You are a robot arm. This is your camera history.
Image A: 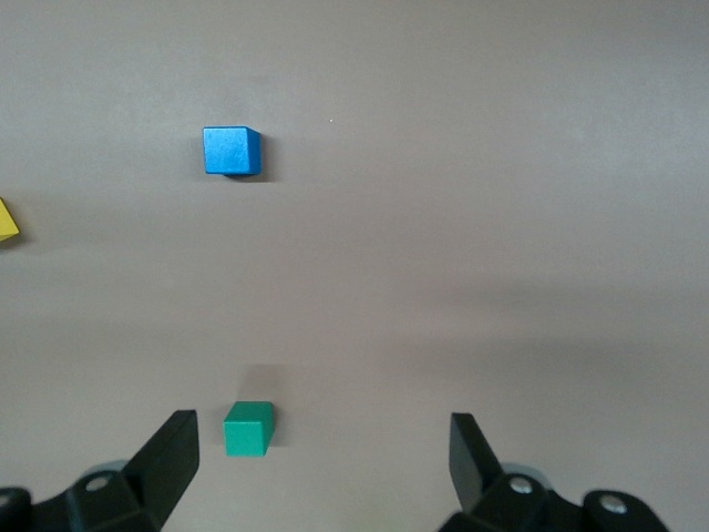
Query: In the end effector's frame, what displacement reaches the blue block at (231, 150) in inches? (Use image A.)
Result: 4.8 inches left, 5.9 inches up and 12.3 inches forward from the fingertips.
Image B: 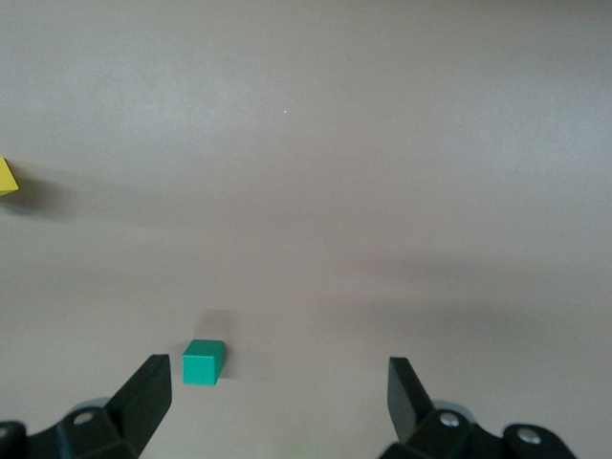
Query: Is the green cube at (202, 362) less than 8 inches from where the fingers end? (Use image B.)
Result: No.
